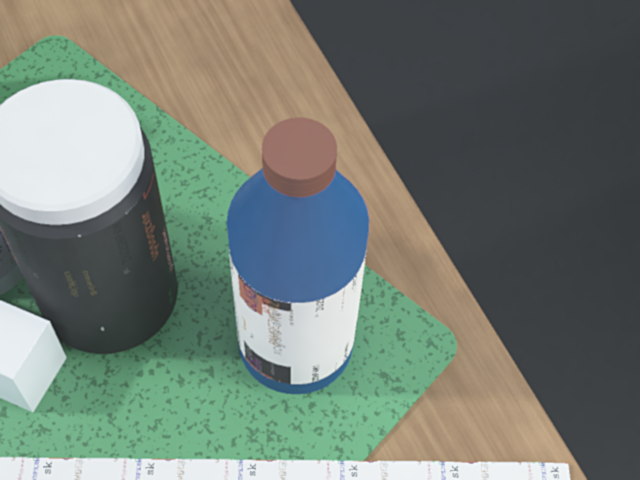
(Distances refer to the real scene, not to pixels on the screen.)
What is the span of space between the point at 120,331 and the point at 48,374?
4.7 cm

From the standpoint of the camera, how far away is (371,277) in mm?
585

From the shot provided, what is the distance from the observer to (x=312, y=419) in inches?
21.30

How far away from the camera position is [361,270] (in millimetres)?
468

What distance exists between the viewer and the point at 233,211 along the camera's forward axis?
44.7 cm

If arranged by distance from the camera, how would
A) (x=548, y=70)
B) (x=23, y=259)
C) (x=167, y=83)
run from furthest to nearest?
(x=548, y=70), (x=167, y=83), (x=23, y=259)

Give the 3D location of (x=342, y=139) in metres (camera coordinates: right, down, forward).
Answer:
(0.014, -0.063, 0.636)

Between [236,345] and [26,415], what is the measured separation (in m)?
0.117

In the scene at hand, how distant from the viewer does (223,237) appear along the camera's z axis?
59.5 cm

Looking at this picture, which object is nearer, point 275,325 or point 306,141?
point 306,141

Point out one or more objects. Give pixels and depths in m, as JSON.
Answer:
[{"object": "bottle", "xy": [297, 260], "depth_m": 0.430}]

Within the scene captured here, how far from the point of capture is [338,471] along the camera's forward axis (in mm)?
527

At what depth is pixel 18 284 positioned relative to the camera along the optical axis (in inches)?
22.68

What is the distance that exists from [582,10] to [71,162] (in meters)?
1.217

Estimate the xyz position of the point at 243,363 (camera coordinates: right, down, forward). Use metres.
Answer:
(-0.042, 0.067, 0.556)

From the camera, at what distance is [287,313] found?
1.515 feet

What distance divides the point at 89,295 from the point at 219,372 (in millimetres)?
96

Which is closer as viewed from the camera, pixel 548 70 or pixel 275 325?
pixel 275 325
